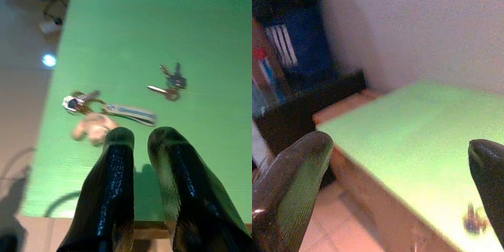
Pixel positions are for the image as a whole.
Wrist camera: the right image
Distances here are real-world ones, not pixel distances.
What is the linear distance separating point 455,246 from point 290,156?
0.28 metres

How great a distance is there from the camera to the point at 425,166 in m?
0.40

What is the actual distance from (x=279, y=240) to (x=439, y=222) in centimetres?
28.3

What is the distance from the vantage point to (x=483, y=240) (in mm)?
273

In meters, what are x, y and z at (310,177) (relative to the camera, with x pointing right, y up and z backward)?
(-0.024, -0.019, -0.079)

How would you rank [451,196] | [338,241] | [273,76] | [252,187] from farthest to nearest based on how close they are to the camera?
[273,76] > [338,241] > [451,196] > [252,187]

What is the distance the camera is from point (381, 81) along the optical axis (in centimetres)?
92.3

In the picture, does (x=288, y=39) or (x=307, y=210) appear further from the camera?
(x=288, y=39)

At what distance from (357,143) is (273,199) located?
1.417 feet

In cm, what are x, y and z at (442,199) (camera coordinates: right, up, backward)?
(9.8, -11.1, -33.2)

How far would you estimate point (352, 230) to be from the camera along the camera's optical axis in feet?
2.82

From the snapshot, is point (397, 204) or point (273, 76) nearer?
point (397, 204)

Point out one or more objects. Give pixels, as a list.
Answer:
- brown box (369, 208)

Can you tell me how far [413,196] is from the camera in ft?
1.13

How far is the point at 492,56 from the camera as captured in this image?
560 millimetres

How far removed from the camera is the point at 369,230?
0.85 meters

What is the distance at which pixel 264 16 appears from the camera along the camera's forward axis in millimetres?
903

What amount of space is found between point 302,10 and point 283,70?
29.3 cm
